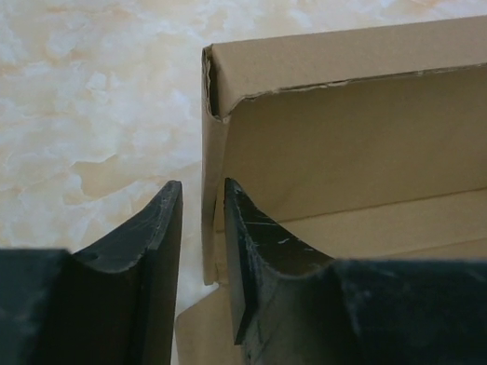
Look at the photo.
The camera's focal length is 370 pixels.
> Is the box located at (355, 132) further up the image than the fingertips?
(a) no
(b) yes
b
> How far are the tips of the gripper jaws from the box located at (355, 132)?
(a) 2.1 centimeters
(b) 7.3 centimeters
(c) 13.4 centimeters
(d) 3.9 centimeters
b
